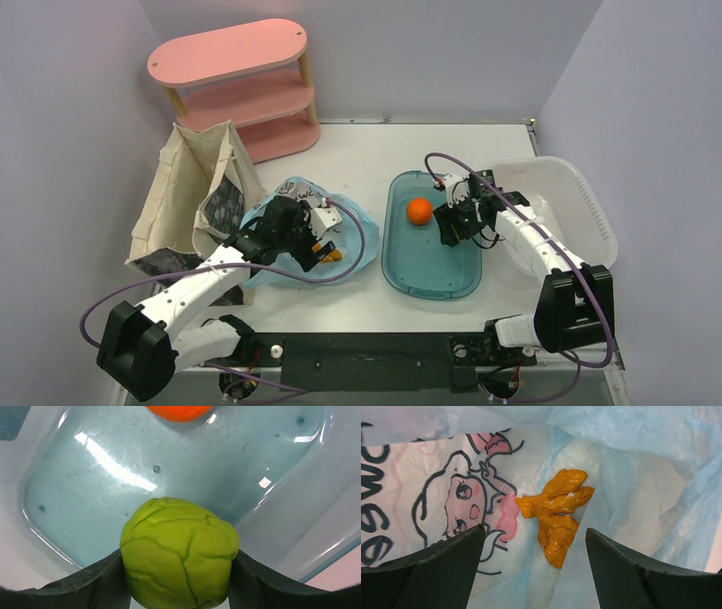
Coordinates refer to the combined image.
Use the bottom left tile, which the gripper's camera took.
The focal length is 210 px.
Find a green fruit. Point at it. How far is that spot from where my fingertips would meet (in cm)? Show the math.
Where the fingertips would meet: at (180, 547), depth ~ 14.9 cm
Green fruit: at (179, 536), depth ~ 10.3 cm
Forward = object depth - fingertip depth = 10.3 - 14.9 = -4.6 cm
Right of the fingertips ~ 0.1 cm
Down from the fingertips ~ -1.1 cm
Distance = sqrt(forward**2 + right**2 + down**2) = sqrt((-4.6)**2 + 0.1**2 + (-1.1)**2) = 4.7 cm
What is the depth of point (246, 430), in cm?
18.5
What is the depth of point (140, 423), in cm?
18.8
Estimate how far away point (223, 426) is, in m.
0.18
